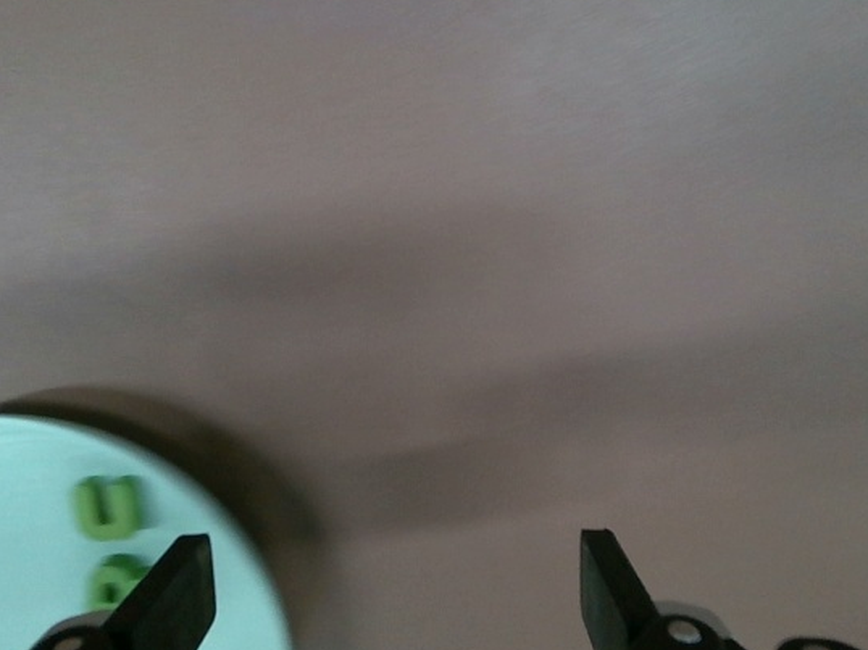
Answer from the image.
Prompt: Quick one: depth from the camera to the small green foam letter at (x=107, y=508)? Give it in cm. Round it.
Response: around 24 centimetres

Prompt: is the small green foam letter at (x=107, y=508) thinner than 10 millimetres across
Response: no

